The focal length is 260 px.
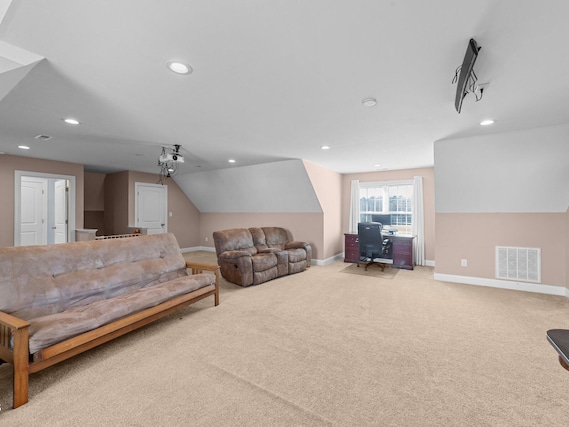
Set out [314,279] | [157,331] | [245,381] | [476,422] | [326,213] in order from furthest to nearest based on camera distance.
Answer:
[326,213] → [314,279] → [157,331] → [245,381] → [476,422]

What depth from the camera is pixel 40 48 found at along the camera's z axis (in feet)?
5.85

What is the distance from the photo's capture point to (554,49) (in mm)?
1721

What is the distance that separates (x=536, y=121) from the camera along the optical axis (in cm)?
308

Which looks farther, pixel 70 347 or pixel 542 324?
pixel 542 324

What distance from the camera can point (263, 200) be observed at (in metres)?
6.74

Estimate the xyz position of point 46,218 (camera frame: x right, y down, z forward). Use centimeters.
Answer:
(-557, 12, 614)

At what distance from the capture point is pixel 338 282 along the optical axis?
4.56m

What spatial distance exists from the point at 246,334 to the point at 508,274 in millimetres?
4315

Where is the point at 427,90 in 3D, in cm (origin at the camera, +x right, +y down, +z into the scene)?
(129, -111, 232)

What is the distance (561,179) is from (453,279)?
2.10 meters

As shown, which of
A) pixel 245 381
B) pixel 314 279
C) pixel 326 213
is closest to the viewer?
pixel 245 381

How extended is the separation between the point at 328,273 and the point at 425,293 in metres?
1.82

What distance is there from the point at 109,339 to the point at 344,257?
5182 mm

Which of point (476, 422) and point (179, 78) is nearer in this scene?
point (476, 422)

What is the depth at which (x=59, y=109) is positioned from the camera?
286 centimetres

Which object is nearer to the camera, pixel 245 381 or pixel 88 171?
pixel 245 381

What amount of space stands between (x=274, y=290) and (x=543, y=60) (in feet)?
12.6

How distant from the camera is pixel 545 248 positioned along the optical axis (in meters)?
3.92

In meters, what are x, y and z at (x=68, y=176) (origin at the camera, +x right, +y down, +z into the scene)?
(-4.83, -0.83, 5.85)

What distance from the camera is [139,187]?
23.0ft

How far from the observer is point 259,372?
202cm

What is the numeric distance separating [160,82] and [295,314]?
9.20ft
